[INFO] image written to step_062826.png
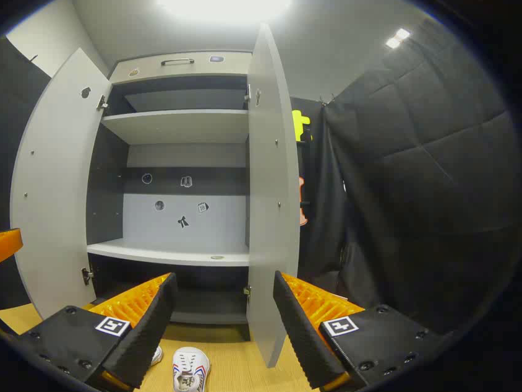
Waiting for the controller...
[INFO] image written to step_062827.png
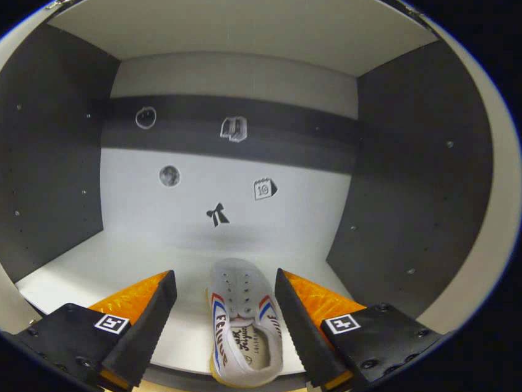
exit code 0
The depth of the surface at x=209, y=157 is 12 inches.
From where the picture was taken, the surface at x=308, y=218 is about 14 inches away.
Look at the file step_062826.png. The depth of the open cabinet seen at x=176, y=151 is 28 inches.
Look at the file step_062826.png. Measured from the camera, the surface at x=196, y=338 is 17 inches away.
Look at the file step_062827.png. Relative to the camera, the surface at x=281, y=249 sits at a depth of 15 inches.
